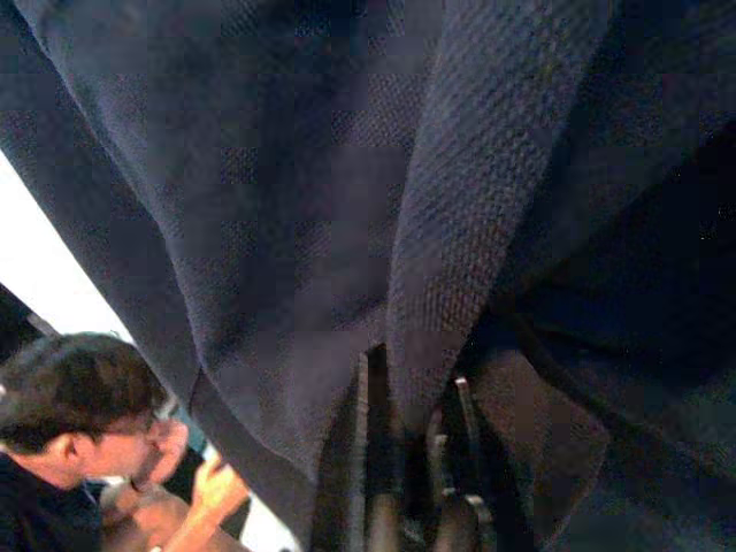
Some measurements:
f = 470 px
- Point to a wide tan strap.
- I don't see any wide tan strap in this image.
- Point to a navy cloth.
- 483,230
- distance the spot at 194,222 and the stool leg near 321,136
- I can't spot any stool leg.
